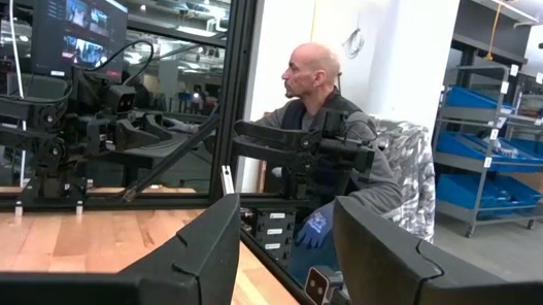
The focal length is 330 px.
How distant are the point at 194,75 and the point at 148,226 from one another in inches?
118.61

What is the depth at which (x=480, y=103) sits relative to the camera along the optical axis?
11.448 ft

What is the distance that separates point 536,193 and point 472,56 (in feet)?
5.484

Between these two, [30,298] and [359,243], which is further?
[359,243]

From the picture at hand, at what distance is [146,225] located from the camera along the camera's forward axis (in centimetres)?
65.9

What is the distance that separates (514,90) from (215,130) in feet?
13.496

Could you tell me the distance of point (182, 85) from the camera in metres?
3.434

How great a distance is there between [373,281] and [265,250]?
1.828ft

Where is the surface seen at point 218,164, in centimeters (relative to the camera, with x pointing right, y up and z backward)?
(-12.9, -2.9, -80.6)

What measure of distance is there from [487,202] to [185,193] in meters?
3.671

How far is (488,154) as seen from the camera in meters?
3.381

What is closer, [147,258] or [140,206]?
[147,258]

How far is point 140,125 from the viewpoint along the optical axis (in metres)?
0.607

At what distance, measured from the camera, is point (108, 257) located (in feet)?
1.696

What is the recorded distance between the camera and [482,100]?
136.70 inches

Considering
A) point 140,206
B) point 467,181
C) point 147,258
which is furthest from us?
point 467,181

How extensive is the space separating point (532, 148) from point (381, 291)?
4822mm

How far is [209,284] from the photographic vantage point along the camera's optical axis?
6.5cm

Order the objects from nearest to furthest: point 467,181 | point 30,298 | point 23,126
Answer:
point 30,298
point 23,126
point 467,181

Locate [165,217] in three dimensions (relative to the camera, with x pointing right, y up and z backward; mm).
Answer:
(-230, -141, -710)

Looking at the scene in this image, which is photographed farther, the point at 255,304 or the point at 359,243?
the point at 255,304

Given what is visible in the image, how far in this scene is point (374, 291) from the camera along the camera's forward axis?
79 mm

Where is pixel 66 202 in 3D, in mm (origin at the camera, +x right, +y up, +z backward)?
(-430, -105, -672)
